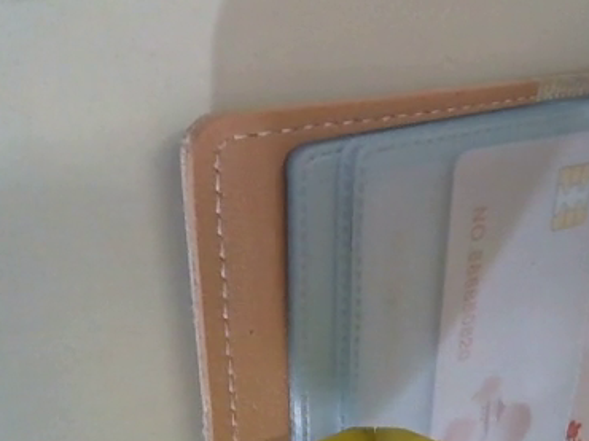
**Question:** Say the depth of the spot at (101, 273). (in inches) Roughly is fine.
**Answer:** Roughly 3in

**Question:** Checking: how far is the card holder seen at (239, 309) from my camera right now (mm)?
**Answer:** Roughly 83mm

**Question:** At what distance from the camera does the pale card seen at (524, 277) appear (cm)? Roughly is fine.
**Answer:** Roughly 11cm

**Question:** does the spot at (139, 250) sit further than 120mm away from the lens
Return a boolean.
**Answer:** False

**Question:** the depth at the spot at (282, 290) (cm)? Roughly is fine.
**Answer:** Roughly 8cm

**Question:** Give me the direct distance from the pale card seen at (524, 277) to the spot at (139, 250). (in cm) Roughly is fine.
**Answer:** Roughly 7cm

